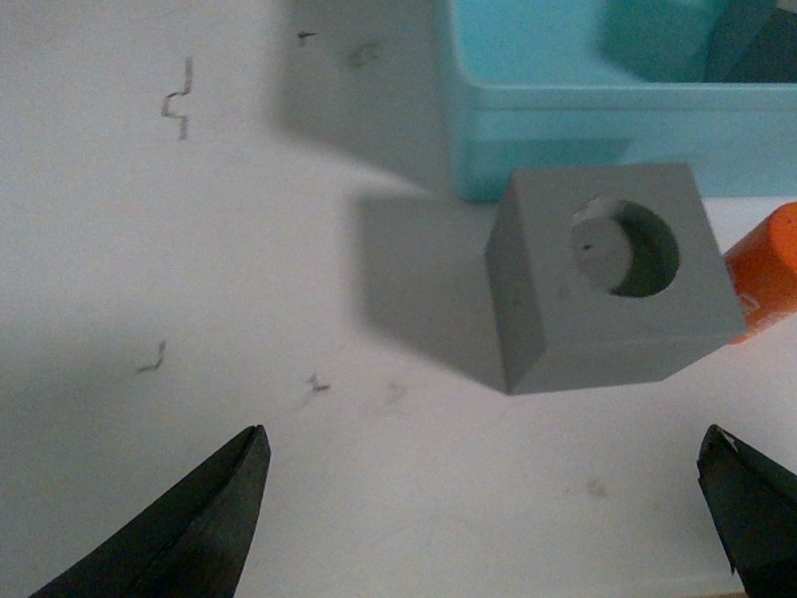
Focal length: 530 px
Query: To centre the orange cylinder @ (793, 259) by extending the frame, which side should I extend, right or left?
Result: right
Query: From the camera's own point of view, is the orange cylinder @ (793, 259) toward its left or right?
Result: right
